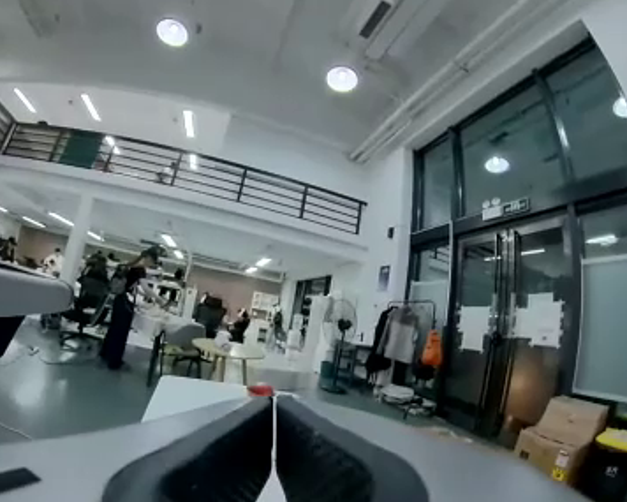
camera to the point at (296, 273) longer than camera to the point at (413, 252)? Yes.
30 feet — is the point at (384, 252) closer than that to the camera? Yes.
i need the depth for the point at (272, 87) 14.8 feet.
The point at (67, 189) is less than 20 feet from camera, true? Yes.
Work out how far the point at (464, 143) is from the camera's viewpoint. 12.4 feet.
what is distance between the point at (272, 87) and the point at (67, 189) 13.8 feet.
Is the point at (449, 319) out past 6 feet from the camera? Yes.
